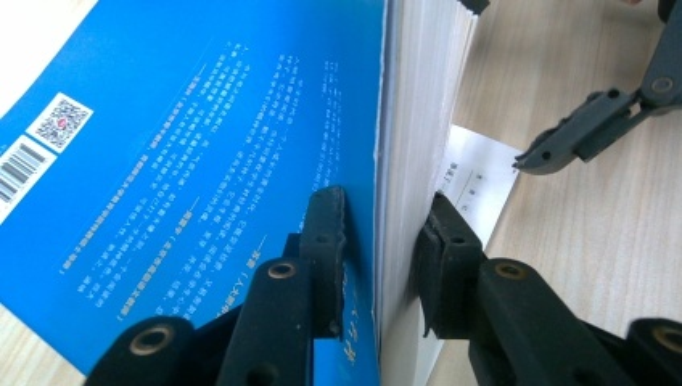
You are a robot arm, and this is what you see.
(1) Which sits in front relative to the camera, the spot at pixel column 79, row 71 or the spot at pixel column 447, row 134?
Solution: The spot at pixel column 447, row 134.
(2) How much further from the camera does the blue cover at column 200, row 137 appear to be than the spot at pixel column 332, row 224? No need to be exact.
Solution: The gap is 12 cm.
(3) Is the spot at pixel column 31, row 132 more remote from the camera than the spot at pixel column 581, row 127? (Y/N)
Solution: Y
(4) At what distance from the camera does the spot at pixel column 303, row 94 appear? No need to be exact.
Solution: Somewhere near 20 cm.
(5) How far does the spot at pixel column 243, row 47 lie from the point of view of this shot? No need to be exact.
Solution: Close to 22 cm.
